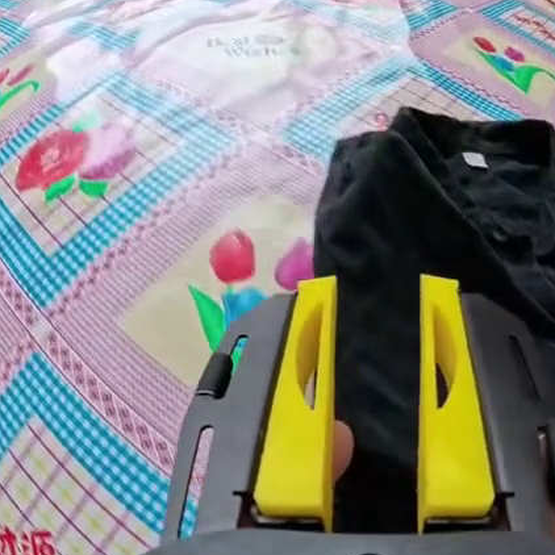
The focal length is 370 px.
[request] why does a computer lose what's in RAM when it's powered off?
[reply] Ordinary RAM is volatile, so it needs constant power to hold its data.
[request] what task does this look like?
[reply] Handling clothing, possibly folding it
[request] If I'm looking through this camera, how far away is the patterned bed cover at (141, 79)? Reply in plain English.
[reply] Looks like 0.452 m.
[request] Length of the straight line joining the patterned bed cover at (141, 79) and the spot at pixel (243, 215)? Reply in plain English.
[reply] About 0.279 m apart.
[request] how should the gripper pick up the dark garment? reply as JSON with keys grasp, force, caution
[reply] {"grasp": "pinch a fold of the fabric between the two jaws", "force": "light but firm enough that the cloth doesn't slip", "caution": "avoid catching the sheet underneath"}
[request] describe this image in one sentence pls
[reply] A gripper with two yellow jaws is over a piece of black clothing lying on a colorful sheet printed with flowers and checks.
[request] In this image, which is closer: the spot at pixel (80, 475) or the spot at pixel (199, 162)? Reply in plain English.
[reply] I'd say the spot at pixel (80, 475).
